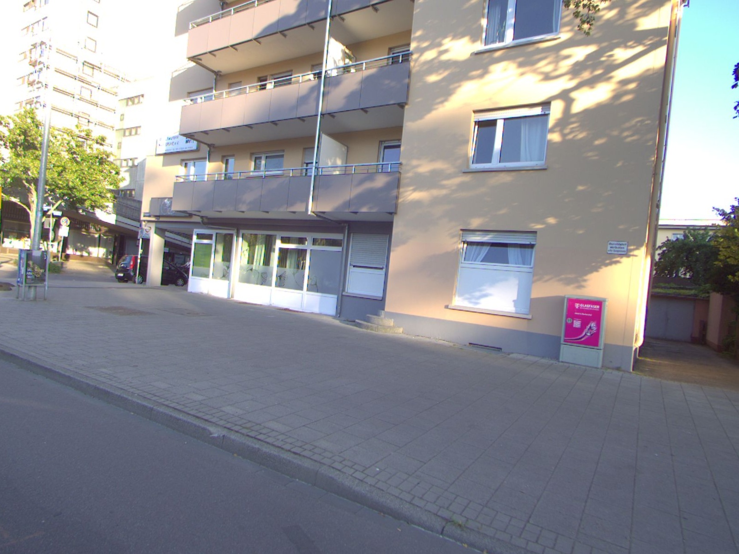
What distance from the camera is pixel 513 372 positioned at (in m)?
7.99

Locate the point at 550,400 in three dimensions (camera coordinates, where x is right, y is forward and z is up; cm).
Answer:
(250, 636, -165)

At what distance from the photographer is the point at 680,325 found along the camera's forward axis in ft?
82.8

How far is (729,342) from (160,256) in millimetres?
23592

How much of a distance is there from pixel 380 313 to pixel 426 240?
2.21m

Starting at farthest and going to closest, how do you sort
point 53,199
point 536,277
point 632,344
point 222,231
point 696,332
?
1. point 53,199
2. point 696,332
3. point 222,231
4. point 536,277
5. point 632,344

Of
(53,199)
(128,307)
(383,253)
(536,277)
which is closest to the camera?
(536,277)

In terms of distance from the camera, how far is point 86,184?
29.4m

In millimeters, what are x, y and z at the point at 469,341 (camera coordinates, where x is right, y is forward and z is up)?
(2338, 10793, -1475)

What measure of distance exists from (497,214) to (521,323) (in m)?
2.45

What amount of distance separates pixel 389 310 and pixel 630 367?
5489mm

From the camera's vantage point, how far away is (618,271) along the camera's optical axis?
932 centimetres

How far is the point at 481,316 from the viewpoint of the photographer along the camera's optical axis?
35.1ft

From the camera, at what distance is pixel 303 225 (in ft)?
51.4

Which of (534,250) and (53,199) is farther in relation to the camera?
(53,199)

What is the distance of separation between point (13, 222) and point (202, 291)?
35.5m

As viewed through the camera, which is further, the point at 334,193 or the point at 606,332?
the point at 334,193

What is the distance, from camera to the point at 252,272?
17152 millimetres

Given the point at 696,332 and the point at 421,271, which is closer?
the point at 421,271

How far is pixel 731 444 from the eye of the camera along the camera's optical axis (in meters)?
5.28

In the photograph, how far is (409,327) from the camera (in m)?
11.6

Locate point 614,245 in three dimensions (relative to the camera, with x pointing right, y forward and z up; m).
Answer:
(4.89, 9.36, 0.61)

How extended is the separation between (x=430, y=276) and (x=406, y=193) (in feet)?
7.22
